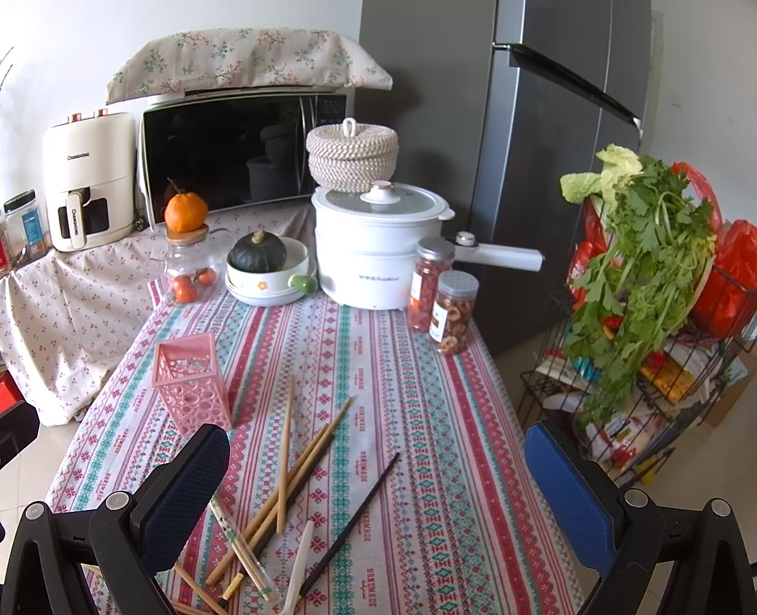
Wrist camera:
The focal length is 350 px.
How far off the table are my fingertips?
9.5 inches
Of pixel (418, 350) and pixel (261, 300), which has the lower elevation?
pixel (418, 350)
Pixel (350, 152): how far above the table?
10.7 inches
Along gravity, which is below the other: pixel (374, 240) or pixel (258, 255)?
pixel (258, 255)
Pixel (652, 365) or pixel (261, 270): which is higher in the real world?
pixel (652, 365)
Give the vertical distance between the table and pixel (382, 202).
7.3 inches
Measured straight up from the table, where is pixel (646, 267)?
10.0 inches
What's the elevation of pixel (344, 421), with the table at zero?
0.0 inches
